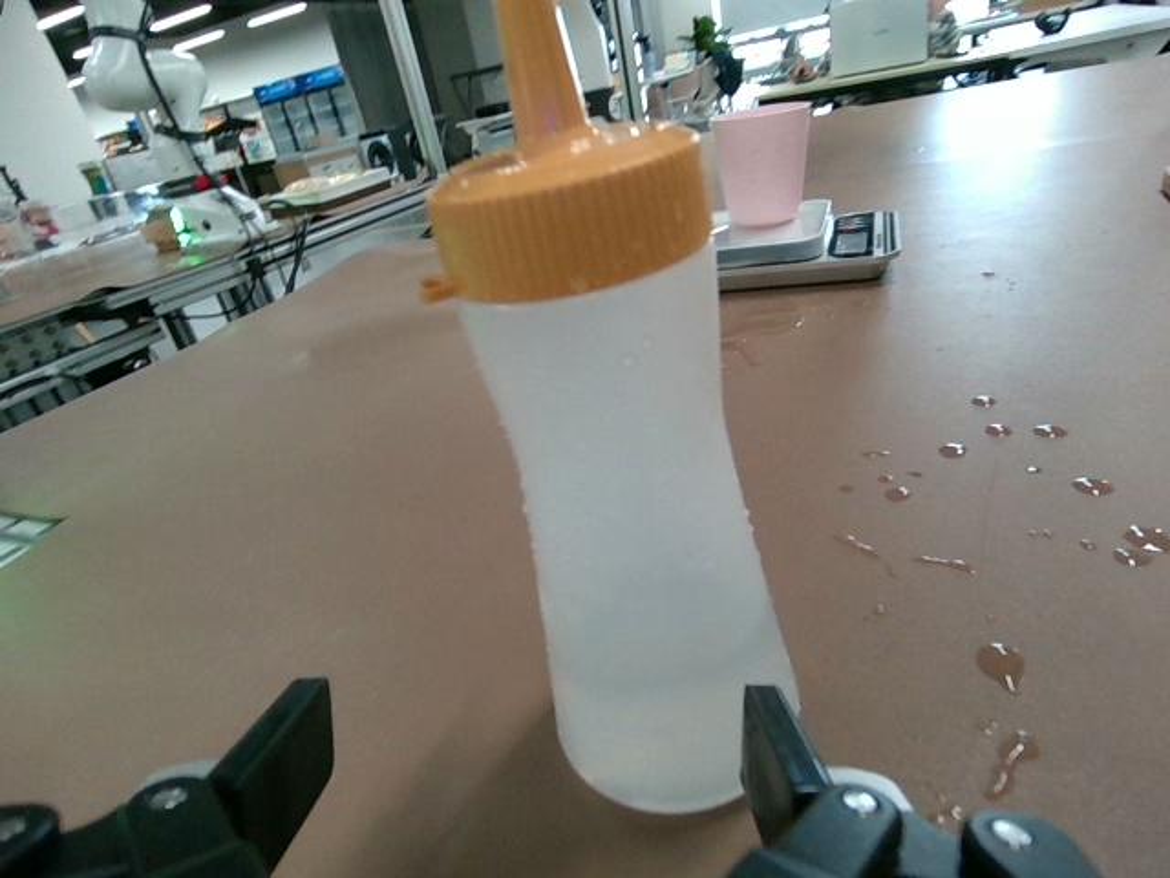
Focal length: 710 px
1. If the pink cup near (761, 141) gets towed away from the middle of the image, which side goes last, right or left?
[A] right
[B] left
[B] left
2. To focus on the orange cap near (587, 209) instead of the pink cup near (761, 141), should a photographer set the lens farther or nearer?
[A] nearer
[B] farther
[A] nearer
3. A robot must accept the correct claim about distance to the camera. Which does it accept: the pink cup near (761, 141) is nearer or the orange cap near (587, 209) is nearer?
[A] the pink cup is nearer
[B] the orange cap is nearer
[B] the orange cap is nearer
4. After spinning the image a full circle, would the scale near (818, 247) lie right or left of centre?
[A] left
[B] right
[B] right
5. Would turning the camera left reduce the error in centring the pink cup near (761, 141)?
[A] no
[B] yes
[A] no
